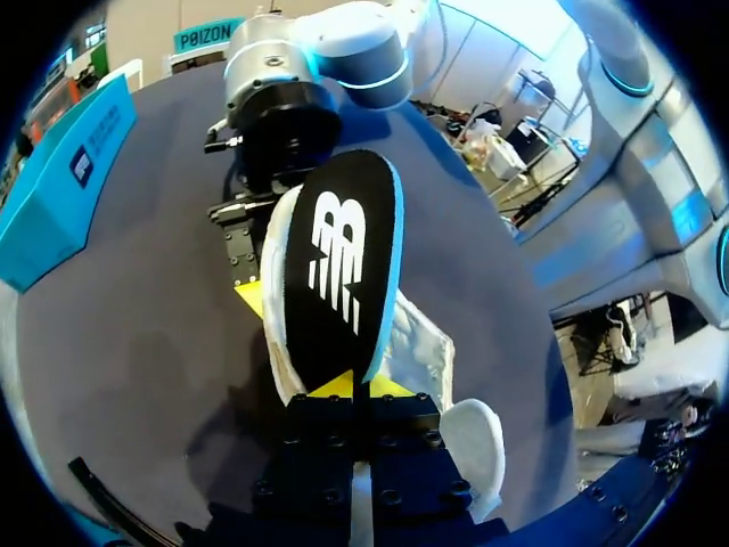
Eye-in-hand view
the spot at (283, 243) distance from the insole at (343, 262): 0.052 m
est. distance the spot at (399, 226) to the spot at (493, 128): 2.441 m
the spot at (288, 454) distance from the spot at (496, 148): 2.316 m
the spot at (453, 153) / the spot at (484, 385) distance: 0.396 m
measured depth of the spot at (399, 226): 0.088 m
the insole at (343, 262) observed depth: 0.099 m
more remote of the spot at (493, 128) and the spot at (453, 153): The spot at (493, 128)
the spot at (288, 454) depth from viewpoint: 0.058 m
